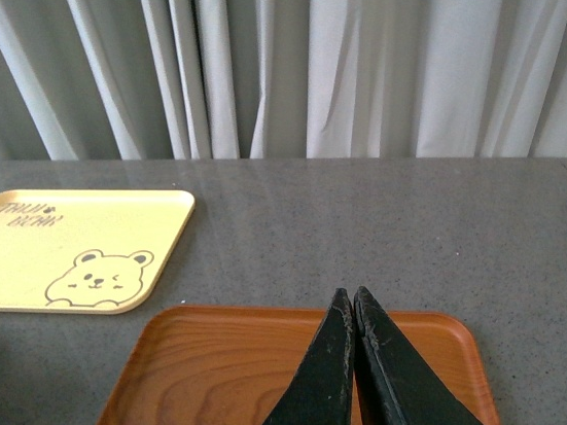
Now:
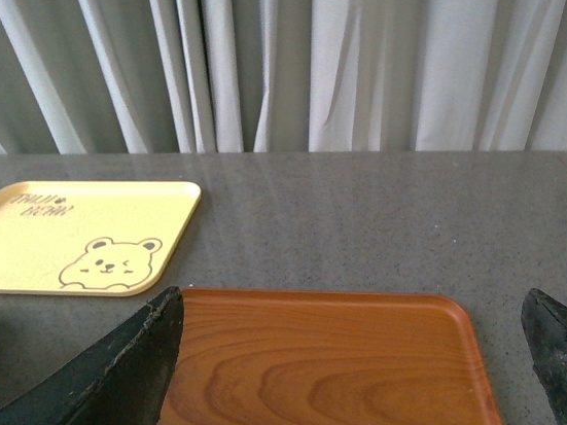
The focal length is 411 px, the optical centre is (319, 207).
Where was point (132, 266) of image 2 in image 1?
[122, 280]
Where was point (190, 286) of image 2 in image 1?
[182, 303]
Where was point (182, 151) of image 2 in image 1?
[176, 158]
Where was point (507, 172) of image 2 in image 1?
[511, 179]
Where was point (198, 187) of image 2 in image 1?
[191, 196]
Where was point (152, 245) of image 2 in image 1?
[144, 258]
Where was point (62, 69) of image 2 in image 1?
[52, 73]
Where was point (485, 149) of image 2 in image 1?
[487, 156]
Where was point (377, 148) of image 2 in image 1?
[376, 155]
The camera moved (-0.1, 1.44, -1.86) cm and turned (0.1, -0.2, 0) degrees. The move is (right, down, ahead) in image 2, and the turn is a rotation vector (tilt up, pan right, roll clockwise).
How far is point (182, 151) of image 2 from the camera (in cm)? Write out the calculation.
In image 1: (176, 158)
Lens distortion: small
Without the rotation = (176, 158) rotated by (-0.1, 0.2, 0) degrees = (178, 159)
Parallax in y = 159 − 151 = 8 px, too small to triangulate
Depth by eye ≈ 73.1 cm
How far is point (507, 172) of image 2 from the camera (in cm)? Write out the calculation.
In image 1: (511, 179)
Lens distortion: small
Without the rotation = (511, 179) rotated by (-0.1, 0.2, 0) degrees = (513, 180)
Parallax in y = 180 − 172 = 8 px, too small to triangulate
Depth by eye ≈ 63.6 cm
